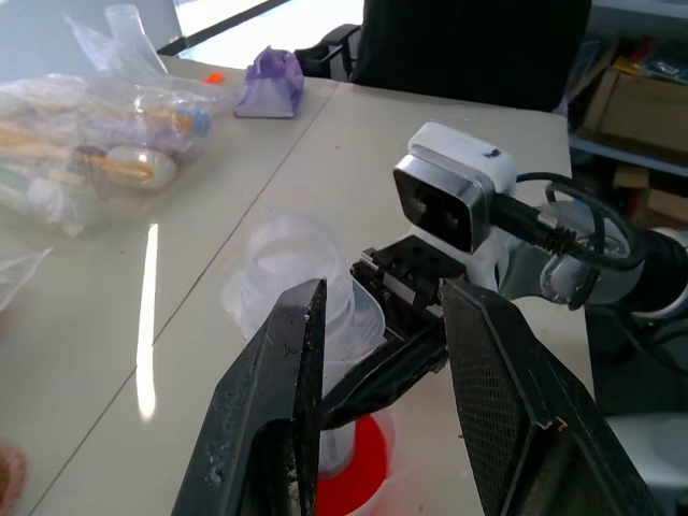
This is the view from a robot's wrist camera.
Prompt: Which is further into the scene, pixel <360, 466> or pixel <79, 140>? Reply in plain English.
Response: I'd go with pixel <79, 140>.

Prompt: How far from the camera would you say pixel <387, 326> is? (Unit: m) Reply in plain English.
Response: About 0.205 metres.

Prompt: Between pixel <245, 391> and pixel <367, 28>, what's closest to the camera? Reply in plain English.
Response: It's pixel <245, 391>.

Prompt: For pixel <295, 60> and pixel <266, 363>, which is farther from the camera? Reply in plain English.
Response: Probably pixel <295, 60>.

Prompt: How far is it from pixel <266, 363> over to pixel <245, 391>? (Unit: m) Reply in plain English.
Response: Roughly 0.005 metres in a straight line.

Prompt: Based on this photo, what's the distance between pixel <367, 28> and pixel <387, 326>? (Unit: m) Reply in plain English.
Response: Best guess: 0.668 metres.

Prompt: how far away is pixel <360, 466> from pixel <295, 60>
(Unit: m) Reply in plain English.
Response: Just about 0.647 metres.

